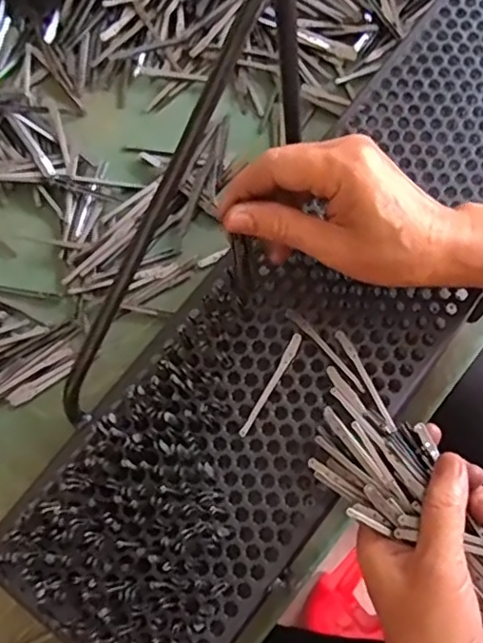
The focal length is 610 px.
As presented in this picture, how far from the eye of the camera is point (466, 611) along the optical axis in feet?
0.873

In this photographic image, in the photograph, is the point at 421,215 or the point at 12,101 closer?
the point at 421,215

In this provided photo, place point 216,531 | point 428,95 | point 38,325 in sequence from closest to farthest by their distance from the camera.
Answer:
point 216,531
point 428,95
point 38,325

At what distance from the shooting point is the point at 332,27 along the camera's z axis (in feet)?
1.617

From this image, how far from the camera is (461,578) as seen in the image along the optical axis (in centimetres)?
27.0

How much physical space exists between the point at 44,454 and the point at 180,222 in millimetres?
189

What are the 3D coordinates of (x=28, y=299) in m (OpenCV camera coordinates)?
(-0.150, -0.015, 0.463)

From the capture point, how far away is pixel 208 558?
0.333m

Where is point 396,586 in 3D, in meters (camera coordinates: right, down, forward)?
(0.077, 0.131, 0.287)

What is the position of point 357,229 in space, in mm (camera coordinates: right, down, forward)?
(60, -46, 305)

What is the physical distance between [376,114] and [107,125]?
8.56 inches

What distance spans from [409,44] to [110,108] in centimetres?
23.5

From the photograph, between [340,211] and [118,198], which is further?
[118,198]

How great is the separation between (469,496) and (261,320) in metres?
0.157

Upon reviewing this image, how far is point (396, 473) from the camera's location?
31.4 cm

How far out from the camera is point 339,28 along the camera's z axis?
1.618 ft

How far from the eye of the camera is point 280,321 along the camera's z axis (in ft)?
1.210

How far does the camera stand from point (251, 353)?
0.364 meters

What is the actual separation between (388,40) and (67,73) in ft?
0.833

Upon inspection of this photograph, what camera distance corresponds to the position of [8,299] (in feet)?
1.525

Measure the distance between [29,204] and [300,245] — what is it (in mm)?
258

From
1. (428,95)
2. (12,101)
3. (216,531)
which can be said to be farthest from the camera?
(12,101)

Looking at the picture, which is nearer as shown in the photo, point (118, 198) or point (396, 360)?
point (396, 360)
